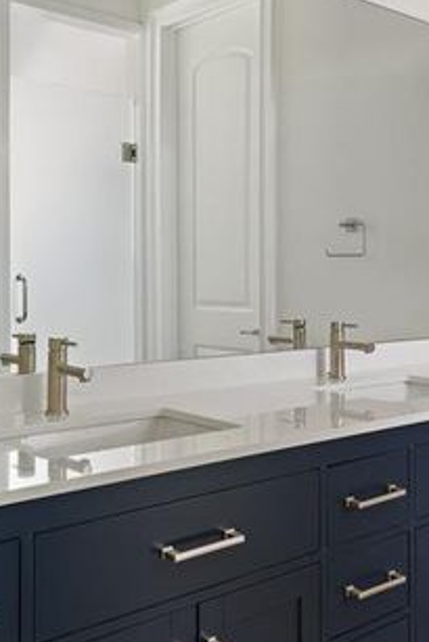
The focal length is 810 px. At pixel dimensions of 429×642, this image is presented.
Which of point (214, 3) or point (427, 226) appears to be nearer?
point (214, 3)

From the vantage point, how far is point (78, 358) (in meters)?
1.79

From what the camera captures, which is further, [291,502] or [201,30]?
[201,30]

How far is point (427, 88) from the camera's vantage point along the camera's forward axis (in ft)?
8.80

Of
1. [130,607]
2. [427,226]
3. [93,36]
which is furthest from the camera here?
[427,226]

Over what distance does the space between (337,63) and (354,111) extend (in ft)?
0.51

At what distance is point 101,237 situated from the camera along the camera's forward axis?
6.03ft

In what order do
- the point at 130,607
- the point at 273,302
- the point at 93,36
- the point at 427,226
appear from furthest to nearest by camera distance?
the point at 427,226 → the point at 273,302 → the point at 93,36 → the point at 130,607

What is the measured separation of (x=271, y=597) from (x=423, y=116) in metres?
1.80

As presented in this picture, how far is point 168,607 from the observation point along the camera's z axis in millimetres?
1290

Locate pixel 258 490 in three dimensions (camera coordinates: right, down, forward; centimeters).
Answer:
(8, 29, 141)

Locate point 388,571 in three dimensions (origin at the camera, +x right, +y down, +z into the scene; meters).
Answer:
(0.35, 0.51, 1.67)

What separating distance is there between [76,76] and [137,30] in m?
0.21

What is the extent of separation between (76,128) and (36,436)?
69 cm

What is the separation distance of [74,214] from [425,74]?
1.47 metres

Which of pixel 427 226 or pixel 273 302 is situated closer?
pixel 273 302

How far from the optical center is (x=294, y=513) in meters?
1.47

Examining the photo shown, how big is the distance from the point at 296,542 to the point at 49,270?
76 cm

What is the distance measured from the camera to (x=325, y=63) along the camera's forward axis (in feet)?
7.70

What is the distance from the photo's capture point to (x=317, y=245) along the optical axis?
234 centimetres

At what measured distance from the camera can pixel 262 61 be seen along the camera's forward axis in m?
2.17

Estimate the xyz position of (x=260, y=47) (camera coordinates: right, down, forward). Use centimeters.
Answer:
(12, -74, 216)

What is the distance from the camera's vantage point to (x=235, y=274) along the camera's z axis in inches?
82.9
